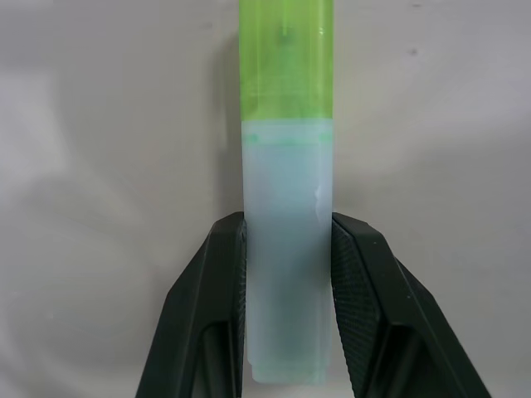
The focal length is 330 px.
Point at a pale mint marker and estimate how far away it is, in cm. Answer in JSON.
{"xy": [286, 35], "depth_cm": 7.8}
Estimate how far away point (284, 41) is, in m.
0.078
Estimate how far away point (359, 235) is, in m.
0.077
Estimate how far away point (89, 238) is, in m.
0.113
